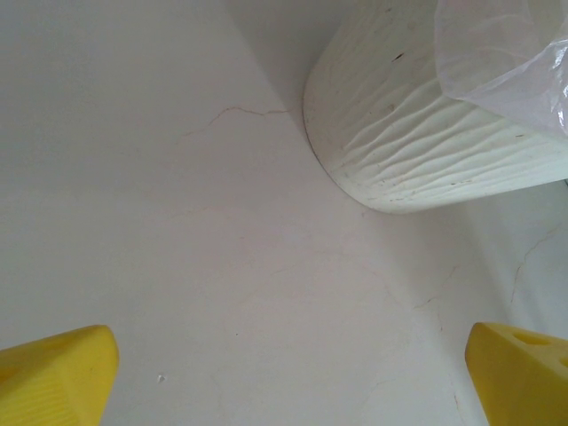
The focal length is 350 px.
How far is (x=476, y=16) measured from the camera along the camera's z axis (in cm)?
17.1

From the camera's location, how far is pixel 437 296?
0.40m

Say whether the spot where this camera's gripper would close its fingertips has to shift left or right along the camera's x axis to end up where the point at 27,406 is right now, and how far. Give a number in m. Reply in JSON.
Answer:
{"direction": "left", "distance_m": 0.049}

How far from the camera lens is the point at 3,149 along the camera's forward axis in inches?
10.27

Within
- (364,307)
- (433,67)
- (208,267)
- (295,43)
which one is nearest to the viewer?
(433,67)

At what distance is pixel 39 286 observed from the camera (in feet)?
0.82

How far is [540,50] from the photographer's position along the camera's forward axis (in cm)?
14.9

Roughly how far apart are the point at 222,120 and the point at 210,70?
0.177 ft

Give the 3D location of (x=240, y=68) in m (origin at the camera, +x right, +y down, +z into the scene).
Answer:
(-0.045, -0.150, 0.362)

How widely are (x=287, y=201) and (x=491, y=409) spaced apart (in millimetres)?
274

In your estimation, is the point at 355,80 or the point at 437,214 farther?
the point at 437,214

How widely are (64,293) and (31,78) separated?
0.17m

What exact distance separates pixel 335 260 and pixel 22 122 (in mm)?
296

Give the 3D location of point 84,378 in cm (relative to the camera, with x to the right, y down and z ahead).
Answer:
(-4.7, 3.9, 8.1)

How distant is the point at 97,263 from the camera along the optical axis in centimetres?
26.9

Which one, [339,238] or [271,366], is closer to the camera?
[271,366]

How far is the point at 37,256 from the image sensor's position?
0.834 ft

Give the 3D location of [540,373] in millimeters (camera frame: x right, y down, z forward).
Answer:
(50, 31, 67)

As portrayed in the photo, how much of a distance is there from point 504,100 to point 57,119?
313mm

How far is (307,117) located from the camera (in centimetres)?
36.9

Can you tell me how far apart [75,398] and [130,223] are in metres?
0.22

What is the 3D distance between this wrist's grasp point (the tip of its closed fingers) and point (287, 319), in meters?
0.23

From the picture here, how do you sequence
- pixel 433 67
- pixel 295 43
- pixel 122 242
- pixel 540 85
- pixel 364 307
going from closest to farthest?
pixel 540 85, pixel 433 67, pixel 122 242, pixel 364 307, pixel 295 43

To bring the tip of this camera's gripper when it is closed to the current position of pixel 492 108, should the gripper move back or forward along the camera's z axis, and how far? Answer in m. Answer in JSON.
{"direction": "forward", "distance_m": 0.086}

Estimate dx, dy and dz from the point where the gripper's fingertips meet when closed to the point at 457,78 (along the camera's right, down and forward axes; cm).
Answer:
(9.0, -10.5, 8.9)

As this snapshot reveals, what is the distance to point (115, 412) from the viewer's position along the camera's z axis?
0.825 feet

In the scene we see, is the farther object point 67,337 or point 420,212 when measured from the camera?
point 420,212
